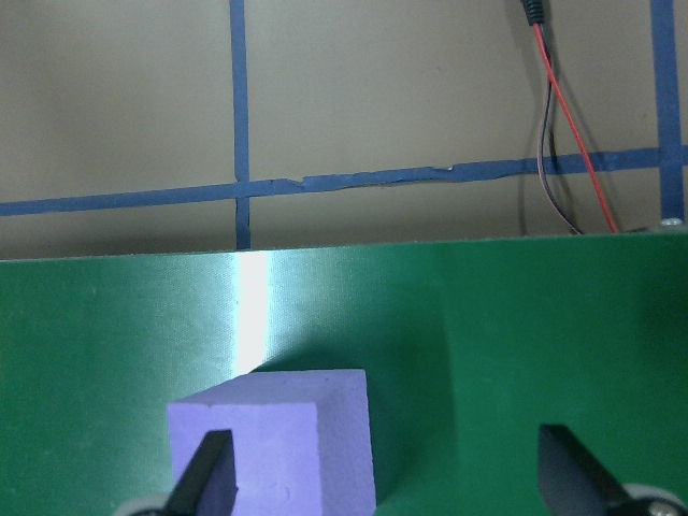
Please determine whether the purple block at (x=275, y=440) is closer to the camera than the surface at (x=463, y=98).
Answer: Yep.
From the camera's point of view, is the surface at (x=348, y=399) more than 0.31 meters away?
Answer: Nope.
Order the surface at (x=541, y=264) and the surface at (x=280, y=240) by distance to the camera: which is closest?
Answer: The surface at (x=541, y=264).
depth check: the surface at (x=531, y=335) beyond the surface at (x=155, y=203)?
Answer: Nope.
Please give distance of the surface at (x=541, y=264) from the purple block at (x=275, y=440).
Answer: ~0.121 meters.
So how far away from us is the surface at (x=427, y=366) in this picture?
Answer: ~0.211 meters.
